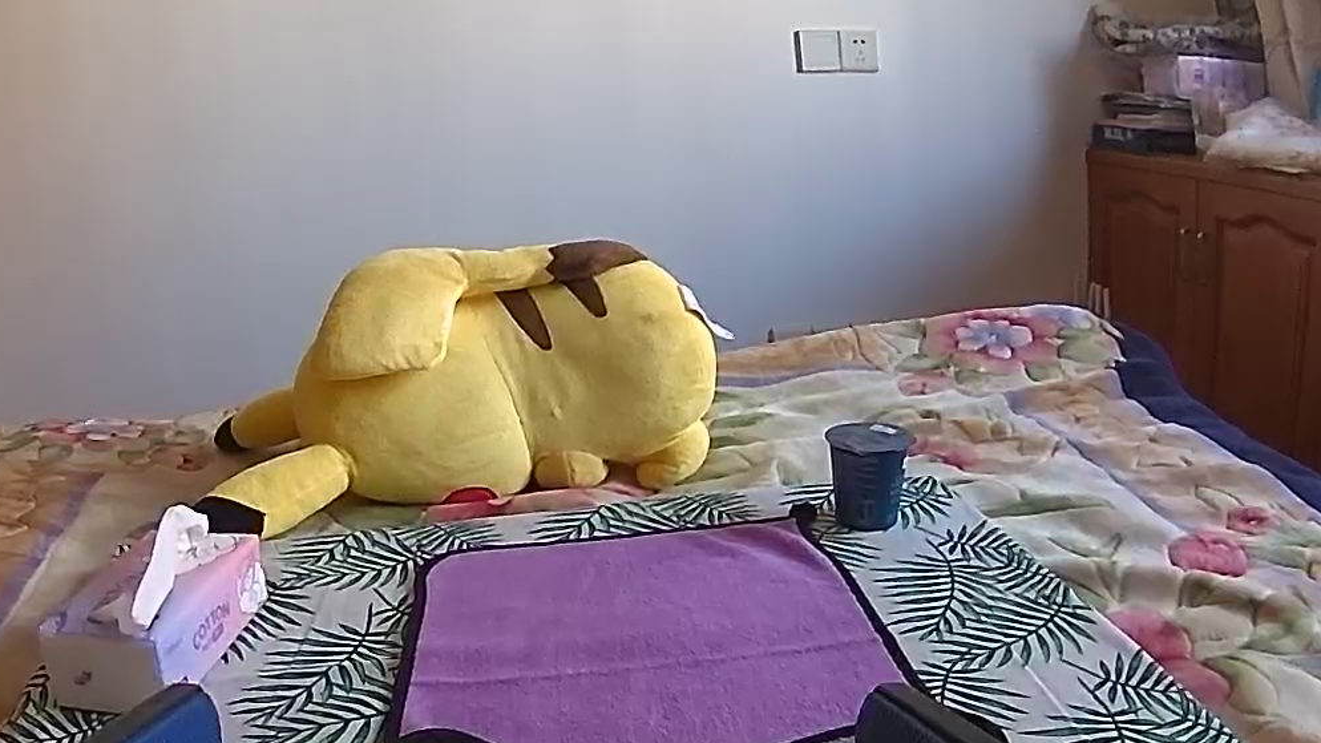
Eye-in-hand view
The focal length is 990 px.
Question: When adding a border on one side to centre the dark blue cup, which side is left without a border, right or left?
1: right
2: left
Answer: 2: left

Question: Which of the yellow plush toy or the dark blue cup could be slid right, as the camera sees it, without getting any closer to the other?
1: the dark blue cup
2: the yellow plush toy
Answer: 1: the dark blue cup

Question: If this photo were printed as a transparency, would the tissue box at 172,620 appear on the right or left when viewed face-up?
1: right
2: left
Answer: 2: left

